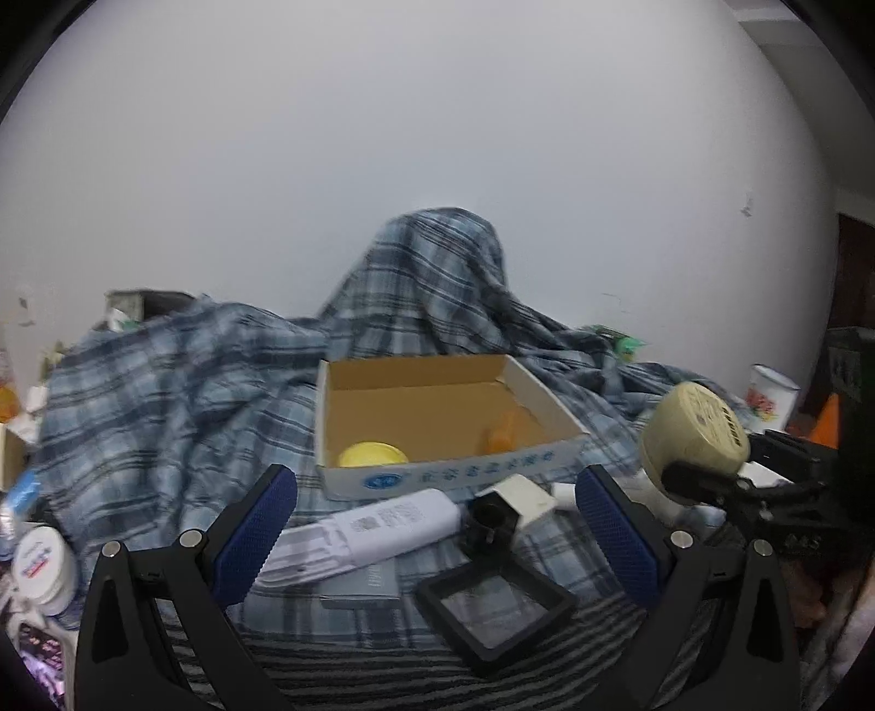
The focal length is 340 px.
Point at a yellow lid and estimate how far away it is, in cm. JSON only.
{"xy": [373, 454], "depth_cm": 28.3}
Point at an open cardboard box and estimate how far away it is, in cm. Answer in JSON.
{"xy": [553, 408], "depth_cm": 35.2}
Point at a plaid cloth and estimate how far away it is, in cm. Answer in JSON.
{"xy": [163, 415], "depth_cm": 25.4}
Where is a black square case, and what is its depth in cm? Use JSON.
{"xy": [495, 615], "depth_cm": 16.4}
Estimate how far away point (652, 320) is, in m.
0.759
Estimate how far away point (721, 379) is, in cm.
100.5
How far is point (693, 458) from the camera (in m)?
0.134
